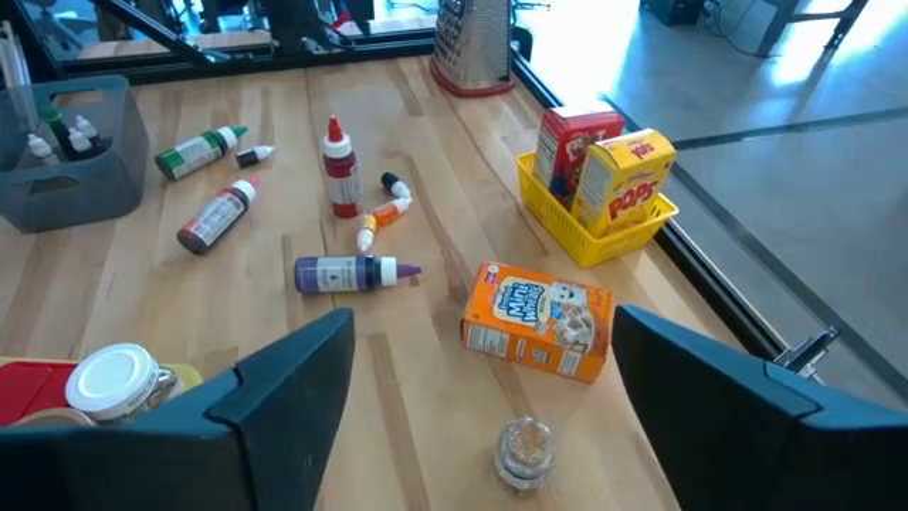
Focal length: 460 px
**Question:** If air were blown at the white cap at (111, 381) from the outside inward toward the photo's middle, which way would the white cap at (111, 381) be pushed, right or left?
A) right B) left
**Answer:** A)

**Question:** To get the white cap at (111, 381) more centred, should the arm rotate the camera a bit left?
A) no B) yes
**Answer:** B)

